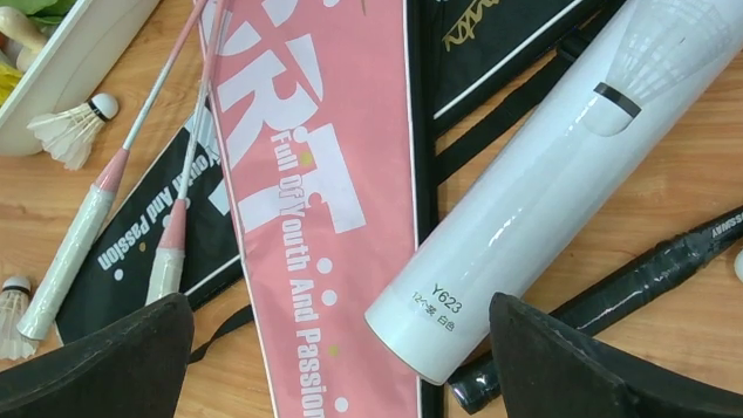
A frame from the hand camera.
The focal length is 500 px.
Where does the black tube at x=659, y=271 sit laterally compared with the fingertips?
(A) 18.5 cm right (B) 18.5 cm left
(A)
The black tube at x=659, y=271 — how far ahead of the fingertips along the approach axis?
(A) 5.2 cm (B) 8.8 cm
(B)
